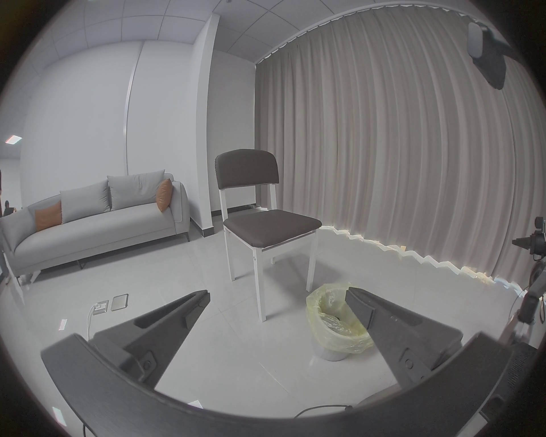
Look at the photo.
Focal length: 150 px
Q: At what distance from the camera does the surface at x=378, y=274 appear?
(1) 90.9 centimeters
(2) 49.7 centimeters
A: 1
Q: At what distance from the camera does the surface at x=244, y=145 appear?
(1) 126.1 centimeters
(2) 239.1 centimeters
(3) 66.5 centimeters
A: 2
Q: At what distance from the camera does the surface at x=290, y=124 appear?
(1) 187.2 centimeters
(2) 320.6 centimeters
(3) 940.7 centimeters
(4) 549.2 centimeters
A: 1
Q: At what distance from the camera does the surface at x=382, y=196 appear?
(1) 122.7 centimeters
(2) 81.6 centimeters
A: 1
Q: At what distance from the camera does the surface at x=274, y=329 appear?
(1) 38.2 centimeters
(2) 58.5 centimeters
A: 2
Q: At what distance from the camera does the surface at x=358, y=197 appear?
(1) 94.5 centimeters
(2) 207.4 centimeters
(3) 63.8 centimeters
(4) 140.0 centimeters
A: 4
